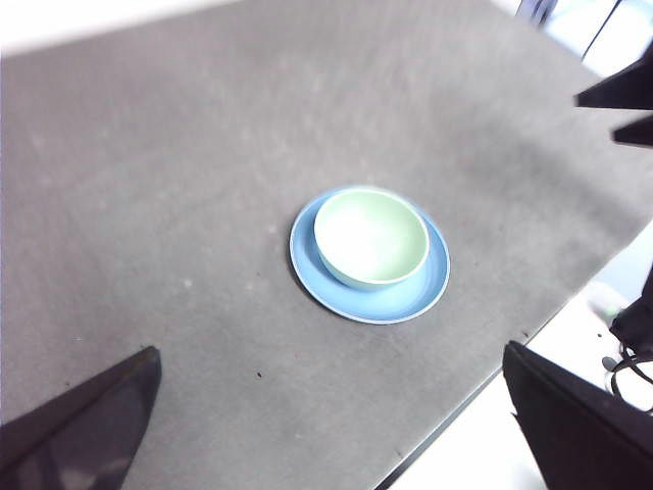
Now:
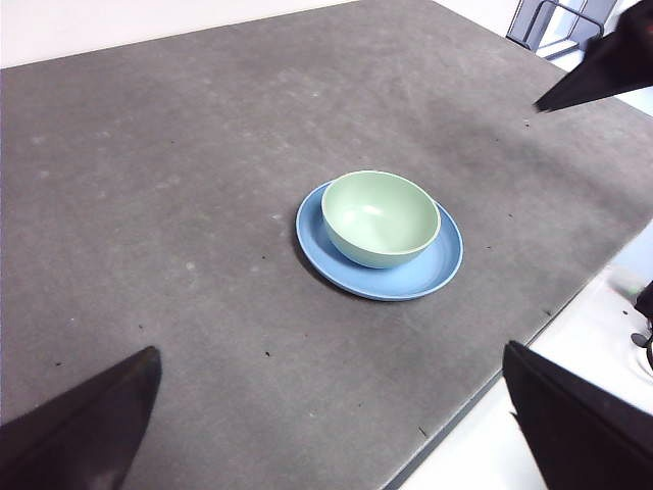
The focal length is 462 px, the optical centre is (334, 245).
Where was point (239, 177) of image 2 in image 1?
[236, 184]
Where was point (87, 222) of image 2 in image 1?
[89, 235]
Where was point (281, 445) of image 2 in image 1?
[268, 464]
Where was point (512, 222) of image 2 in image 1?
[502, 235]
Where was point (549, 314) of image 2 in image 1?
[527, 336]
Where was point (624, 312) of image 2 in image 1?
[599, 335]
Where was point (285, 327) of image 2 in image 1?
[276, 347]
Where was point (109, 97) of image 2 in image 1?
[107, 92]
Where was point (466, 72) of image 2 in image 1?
[473, 60]
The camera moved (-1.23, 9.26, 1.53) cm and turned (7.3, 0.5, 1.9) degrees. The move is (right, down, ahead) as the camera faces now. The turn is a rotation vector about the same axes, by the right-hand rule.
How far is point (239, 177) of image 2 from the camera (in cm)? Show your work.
Same point in image 1: (236, 184)
Lens distortion: small
Corrected for the turn = (236, 184) rotated by (-7.3, -0.5, -1.9) degrees = (232, 246)
Disparity in y = 246 - 177 = 69 px
Pixels from centre = 246 - 245 = 1 px
Depth = (focal length * move down - pixels from centre * move ahead) / disparity = (462 * 9.26 - 1 * 1.53) / 69 = (4278.12 - 1.53) / 69 = 4276.59 / 69 = 62.0 cm
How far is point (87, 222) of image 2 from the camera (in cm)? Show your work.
Same point in image 1: (89, 235)
Lens distortion: small
Corrected for the turn = (89, 235) rotated by (-7.3, -0.5, -1.9) degrees = (83, 302)
Disparity in y = 302 - 222 = 80 px
Pixels from centre = 302 - 245 = 57 px
Depth = (focal length * move down - pixels from centre * move ahead) / disparity = (462 * 9.26 - 57 * 1.53) / 80 = (4278.12 - 87.21) / 80 = 4190.91 / 80 = 52.4 cm
